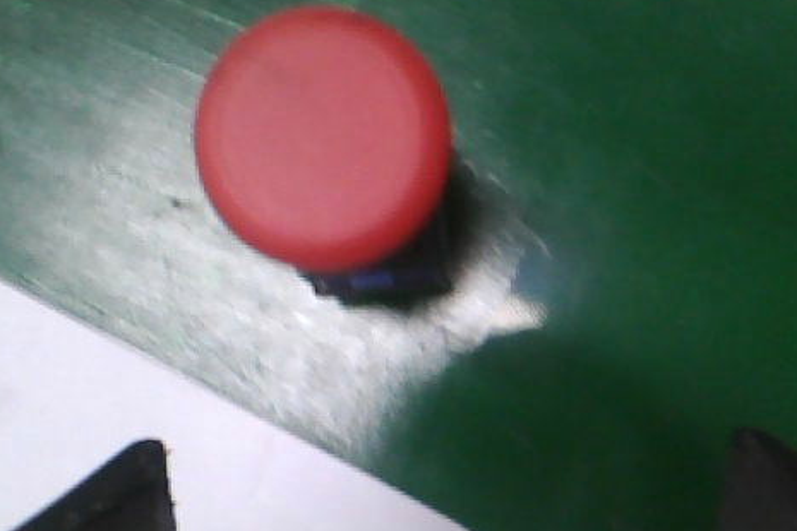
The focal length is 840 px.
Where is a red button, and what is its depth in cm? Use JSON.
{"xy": [323, 122], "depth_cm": 11.6}
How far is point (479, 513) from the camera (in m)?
0.189
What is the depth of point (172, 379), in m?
0.264
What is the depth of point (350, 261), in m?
0.118
